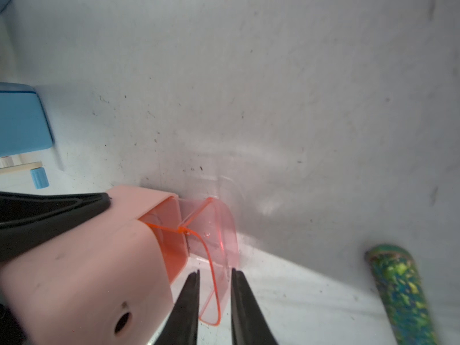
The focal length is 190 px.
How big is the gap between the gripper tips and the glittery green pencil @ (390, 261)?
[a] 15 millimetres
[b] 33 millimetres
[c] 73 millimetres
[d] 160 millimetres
[c]
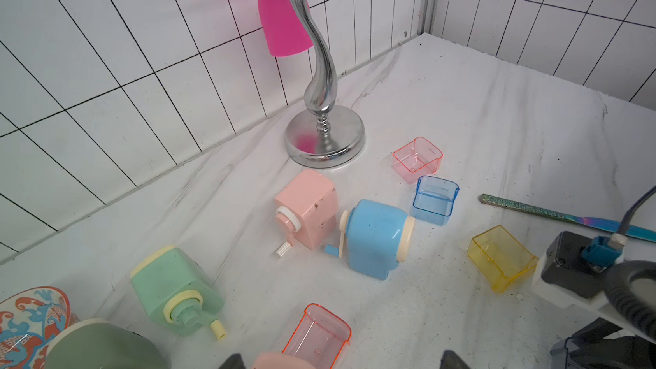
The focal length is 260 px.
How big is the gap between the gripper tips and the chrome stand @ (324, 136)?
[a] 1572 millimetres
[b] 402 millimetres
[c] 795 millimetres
[b]
